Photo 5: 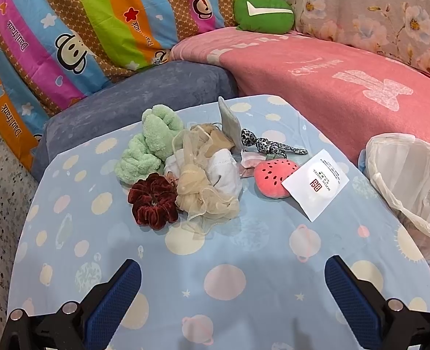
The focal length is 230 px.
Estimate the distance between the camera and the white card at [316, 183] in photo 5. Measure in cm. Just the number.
29.3
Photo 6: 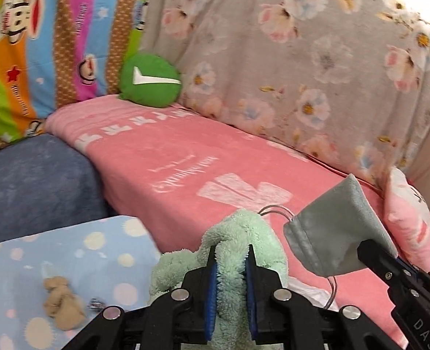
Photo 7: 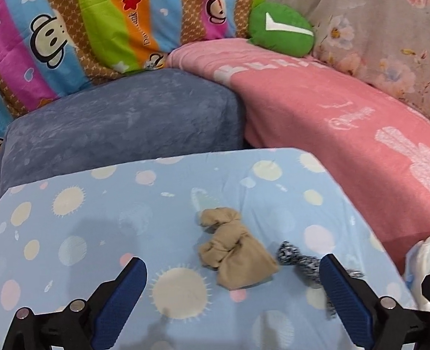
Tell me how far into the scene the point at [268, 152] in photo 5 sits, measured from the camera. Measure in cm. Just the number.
33.8
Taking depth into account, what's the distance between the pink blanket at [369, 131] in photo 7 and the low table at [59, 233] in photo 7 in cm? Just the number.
64.0
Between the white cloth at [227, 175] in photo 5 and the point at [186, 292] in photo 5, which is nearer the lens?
point at [186, 292] in photo 5
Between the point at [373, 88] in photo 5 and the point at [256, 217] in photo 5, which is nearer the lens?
point at [256, 217] in photo 5
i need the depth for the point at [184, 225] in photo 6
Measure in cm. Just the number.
52.2
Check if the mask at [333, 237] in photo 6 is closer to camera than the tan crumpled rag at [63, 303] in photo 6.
yes
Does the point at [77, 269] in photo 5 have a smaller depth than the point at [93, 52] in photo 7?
yes
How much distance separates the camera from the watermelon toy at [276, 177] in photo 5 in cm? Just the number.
29.3
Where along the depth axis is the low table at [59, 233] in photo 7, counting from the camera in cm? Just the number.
25.6
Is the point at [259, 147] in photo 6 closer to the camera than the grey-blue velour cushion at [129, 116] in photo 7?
no
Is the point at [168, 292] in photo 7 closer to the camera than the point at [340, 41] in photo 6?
yes
